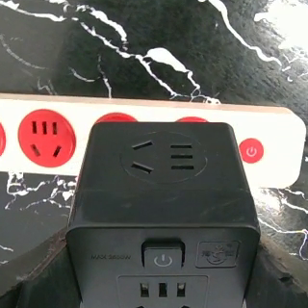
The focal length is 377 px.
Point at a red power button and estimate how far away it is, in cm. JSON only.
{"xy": [251, 152], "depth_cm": 22.4}
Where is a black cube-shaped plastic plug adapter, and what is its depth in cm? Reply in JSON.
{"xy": [165, 194], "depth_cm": 12.1}
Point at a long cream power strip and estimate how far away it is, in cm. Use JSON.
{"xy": [11, 136], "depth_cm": 23.1}
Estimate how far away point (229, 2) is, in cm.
22.5
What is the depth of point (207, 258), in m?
0.12
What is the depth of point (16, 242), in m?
0.29
